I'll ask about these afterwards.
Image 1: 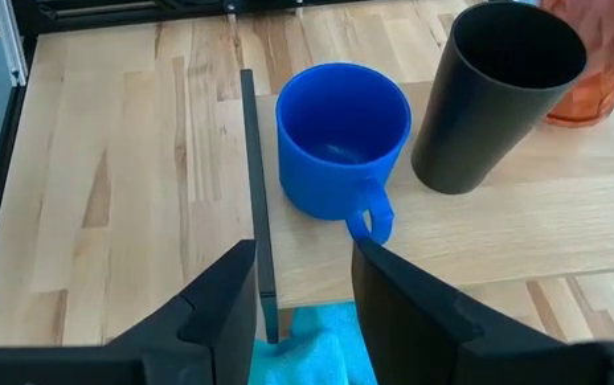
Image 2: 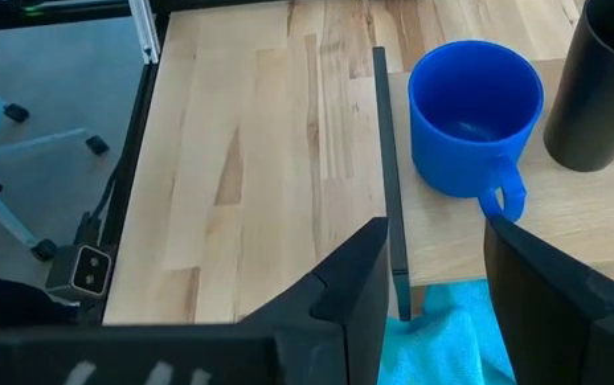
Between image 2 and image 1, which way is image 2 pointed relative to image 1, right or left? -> left
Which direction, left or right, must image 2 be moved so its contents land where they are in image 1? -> left
